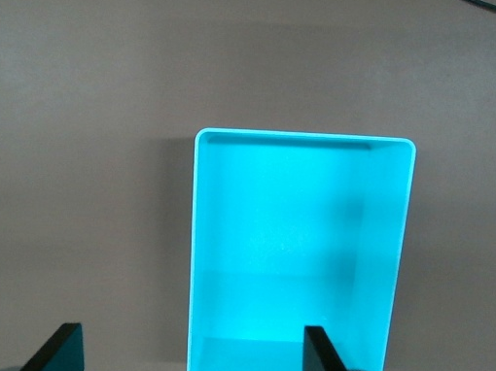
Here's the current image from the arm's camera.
- In a straight line, how far is the turquoise bin located at column 296, row 252 from the fingertips? (in millimetres)
- The Euclidean distance from the gripper fingertips to the turquoise bin located at column 296, row 252 is 375 millimetres.
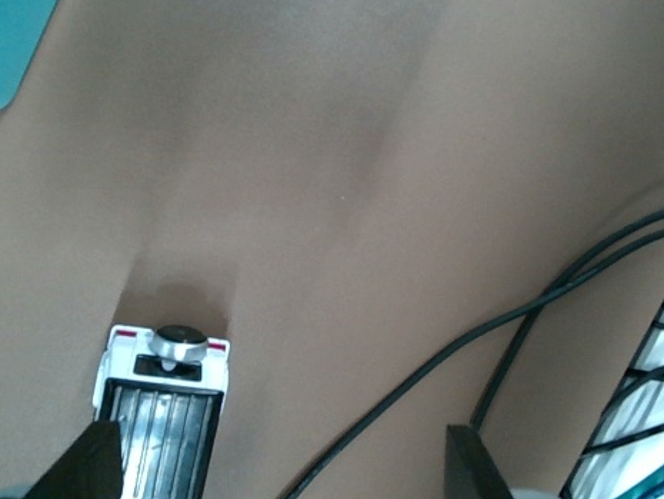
- In a straight line, how far is the white jeep toy located at column 162, row 441 from the fingertips? (in millimetres)
- The Euclidean distance from the gripper fingertips to the white jeep toy located at column 162, row 441 is 84 millimetres.
